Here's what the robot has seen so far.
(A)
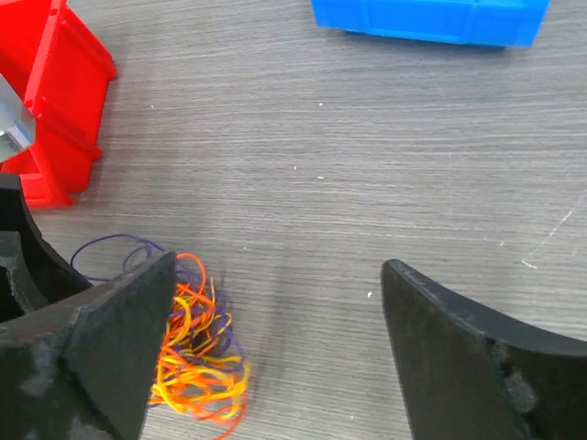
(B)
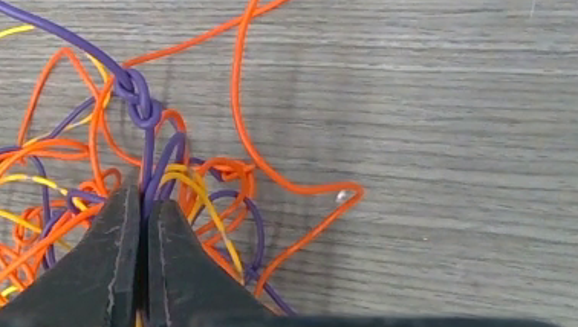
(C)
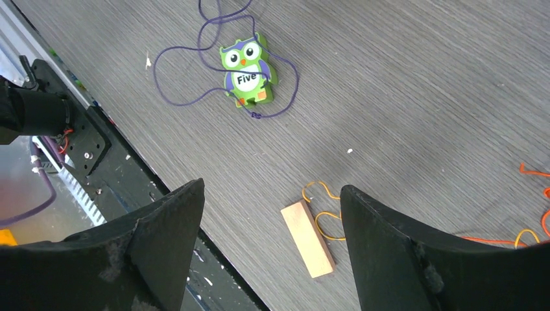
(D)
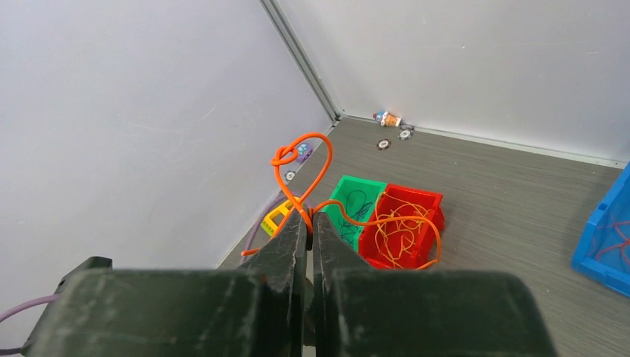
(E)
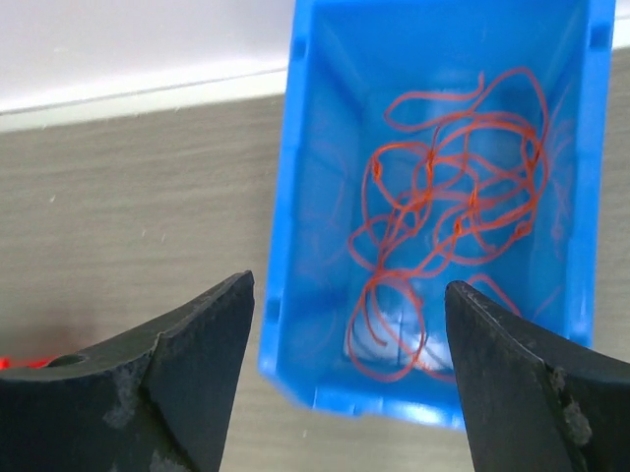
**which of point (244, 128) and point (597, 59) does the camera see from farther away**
point (244, 128)

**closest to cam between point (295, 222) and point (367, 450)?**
point (295, 222)

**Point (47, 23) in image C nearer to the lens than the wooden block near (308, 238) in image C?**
nope

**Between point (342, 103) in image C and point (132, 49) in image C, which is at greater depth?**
point (132, 49) in image C

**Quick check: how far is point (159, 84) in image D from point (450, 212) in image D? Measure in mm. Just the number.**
705

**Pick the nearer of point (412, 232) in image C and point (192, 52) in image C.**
point (412, 232) in image C

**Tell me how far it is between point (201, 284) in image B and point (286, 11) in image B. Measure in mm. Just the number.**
139

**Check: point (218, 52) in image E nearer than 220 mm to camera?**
nope

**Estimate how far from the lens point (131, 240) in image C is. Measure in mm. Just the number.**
76

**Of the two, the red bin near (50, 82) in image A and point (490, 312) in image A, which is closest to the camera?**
point (490, 312) in image A

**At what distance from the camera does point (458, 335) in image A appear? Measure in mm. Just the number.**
87

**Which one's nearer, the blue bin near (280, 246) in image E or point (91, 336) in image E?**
blue bin near (280, 246) in image E

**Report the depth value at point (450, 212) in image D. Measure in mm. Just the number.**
665

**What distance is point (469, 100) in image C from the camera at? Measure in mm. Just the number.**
235

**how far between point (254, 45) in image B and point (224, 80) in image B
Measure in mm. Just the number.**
15

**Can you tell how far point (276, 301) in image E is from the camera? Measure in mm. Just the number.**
212

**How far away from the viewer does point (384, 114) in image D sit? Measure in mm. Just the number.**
907

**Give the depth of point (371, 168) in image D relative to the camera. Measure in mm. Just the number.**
852

